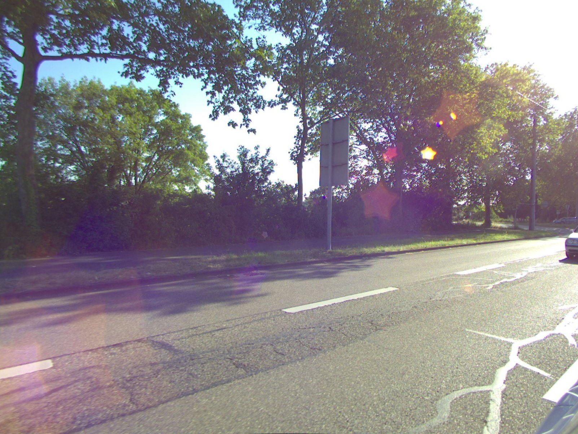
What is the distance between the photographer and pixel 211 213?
1524cm

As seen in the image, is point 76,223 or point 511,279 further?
point 76,223

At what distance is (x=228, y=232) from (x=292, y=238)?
356cm

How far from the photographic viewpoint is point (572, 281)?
8.05 meters

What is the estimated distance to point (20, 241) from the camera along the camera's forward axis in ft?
33.8

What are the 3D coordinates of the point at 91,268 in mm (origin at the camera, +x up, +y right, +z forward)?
(-1186, -4746, 8640)

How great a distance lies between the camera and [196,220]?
1468 centimetres

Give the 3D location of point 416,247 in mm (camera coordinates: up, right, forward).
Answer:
(-1221, 5250, 14765)

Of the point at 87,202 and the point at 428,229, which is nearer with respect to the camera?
the point at 87,202

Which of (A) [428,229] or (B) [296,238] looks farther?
(A) [428,229]

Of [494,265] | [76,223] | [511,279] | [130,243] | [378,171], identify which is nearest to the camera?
[511,279]

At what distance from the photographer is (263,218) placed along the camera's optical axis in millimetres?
18334

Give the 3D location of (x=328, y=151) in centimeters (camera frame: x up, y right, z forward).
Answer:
(237, 148, 1344)

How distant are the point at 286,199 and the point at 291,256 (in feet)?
28.7

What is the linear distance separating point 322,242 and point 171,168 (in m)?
36.6

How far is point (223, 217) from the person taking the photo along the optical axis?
1586 centimetres

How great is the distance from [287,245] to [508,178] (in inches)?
1226

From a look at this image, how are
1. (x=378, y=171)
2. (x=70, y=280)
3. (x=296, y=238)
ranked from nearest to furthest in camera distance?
(x=70, y=280) → (x=296, y=238) → (x=378, y=171)

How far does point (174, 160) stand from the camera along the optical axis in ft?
153

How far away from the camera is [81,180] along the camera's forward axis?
1165 cm

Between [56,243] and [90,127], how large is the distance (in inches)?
1662

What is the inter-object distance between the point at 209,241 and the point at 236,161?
275 inches

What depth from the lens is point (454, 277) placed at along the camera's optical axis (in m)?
8.48
